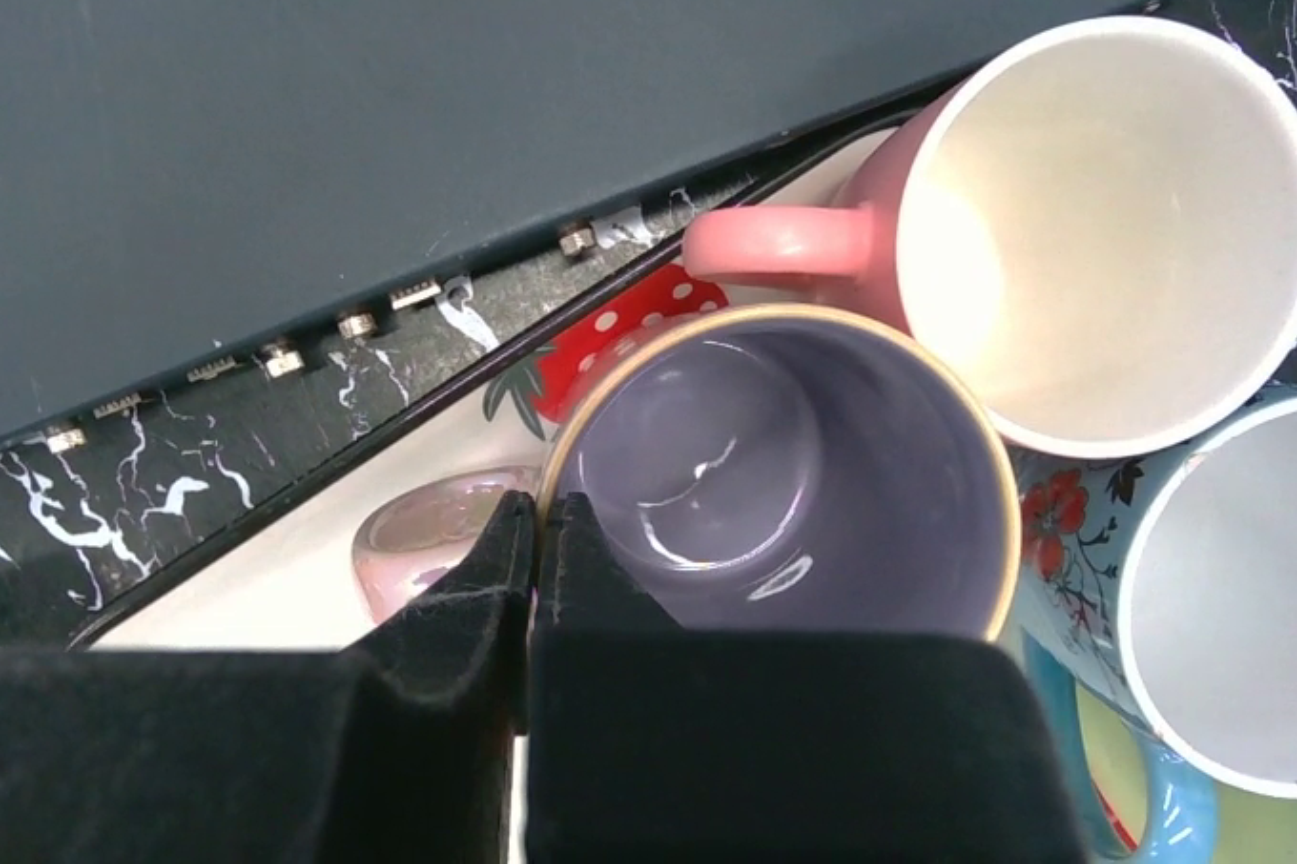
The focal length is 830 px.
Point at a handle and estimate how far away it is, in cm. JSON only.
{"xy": [1191, 821], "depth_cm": 17.9}
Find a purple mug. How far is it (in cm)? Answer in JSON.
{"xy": [781, 454], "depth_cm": 20.4}
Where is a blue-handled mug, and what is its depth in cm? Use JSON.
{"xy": [1208, 550], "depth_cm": 22.5}
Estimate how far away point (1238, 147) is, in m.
0.158
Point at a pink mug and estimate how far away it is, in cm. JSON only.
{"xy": [1072, 229], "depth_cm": 20.8}
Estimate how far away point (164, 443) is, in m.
0.260
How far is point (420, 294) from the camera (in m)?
0.233
